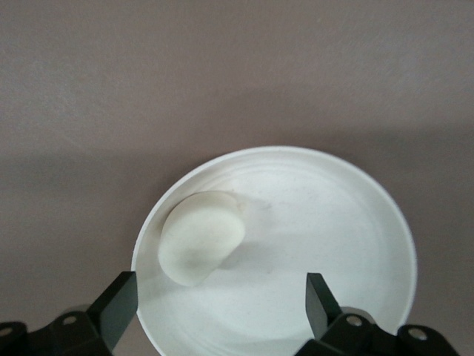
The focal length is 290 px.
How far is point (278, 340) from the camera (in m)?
0.24
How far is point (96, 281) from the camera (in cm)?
22.9
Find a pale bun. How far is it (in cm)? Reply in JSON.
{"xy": [201, 236], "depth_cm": 18.8}
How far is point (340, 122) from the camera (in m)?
0.20
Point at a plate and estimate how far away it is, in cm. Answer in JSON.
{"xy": [325, 222], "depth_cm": 21.3}
